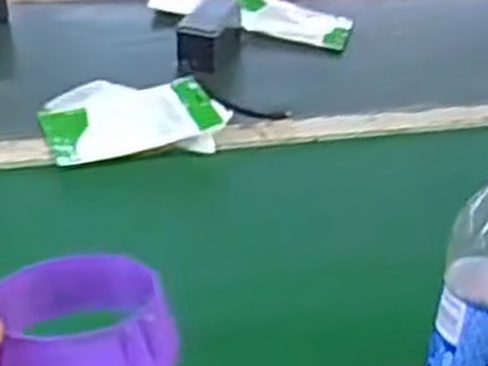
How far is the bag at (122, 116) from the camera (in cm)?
101.7
